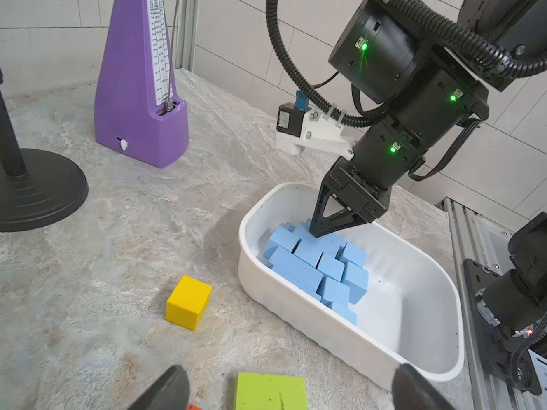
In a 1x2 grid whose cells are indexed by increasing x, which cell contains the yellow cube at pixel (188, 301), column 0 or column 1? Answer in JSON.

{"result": "column 0"}

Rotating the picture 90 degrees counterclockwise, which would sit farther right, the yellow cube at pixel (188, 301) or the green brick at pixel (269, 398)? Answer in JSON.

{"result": "the green brick"}

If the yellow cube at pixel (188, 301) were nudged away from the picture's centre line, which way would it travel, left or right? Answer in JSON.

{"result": "left"}

